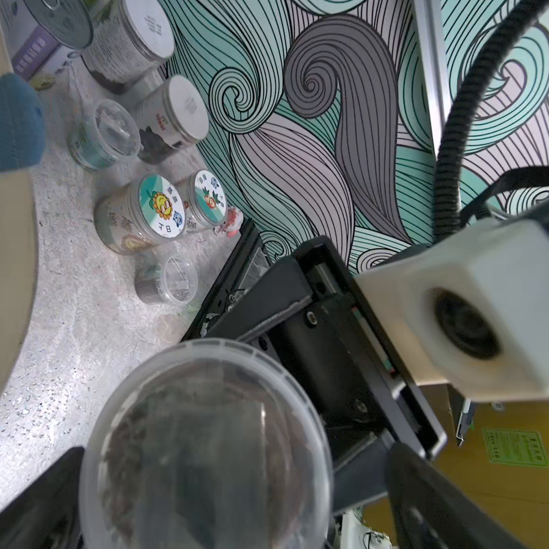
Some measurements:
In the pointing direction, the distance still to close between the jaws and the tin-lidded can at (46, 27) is 306mm.
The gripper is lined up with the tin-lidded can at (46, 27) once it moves 184mm to the left and 158mm up.
